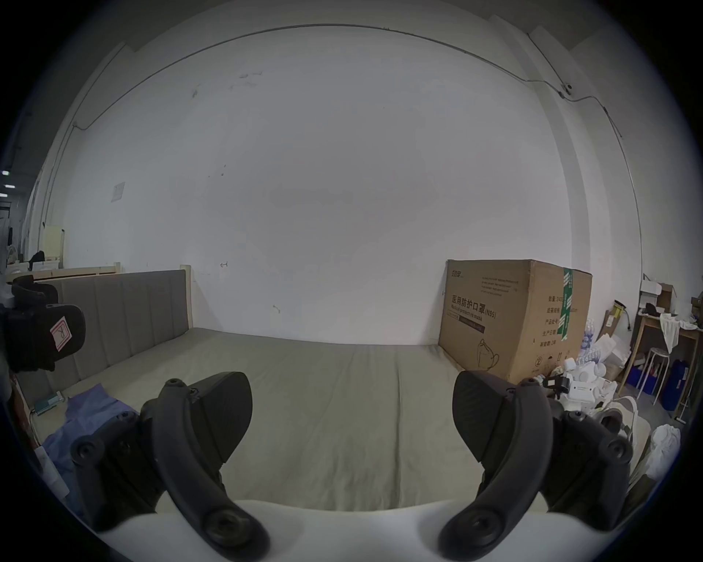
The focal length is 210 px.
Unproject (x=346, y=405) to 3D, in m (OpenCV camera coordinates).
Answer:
(-0.014, 0.372, 0.554)

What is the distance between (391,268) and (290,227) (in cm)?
56.7

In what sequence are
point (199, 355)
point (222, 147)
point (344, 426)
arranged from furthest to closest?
point (222, 147) > point (199, 355) > point (344, 426)

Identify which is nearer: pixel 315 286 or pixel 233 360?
pixel 233 360

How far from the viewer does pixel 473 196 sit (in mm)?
1039

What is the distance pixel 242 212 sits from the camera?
1009mm

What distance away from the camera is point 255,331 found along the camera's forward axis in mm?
1066

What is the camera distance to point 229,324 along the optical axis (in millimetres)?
1056

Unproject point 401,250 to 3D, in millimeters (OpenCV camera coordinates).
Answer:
(266, -165, 1063)

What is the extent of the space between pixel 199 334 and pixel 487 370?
1.400m

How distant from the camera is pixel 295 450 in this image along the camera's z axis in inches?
13.91

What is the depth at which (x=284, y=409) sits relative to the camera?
1.644 ft

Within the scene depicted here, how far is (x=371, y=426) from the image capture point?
1.518ft

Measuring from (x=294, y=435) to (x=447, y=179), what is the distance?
134.0 cm

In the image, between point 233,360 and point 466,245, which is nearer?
point 233,360

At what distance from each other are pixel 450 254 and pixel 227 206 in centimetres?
129.6

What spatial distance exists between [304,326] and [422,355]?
62.8cm

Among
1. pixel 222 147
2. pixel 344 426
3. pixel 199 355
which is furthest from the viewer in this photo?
pixel 222 147

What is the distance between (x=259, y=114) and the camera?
951 millimetres

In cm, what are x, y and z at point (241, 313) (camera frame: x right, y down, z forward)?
(-61.7, 17.7, 105.5)

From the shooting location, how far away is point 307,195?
101.7 centimetres

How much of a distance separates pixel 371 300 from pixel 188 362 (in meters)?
0.916
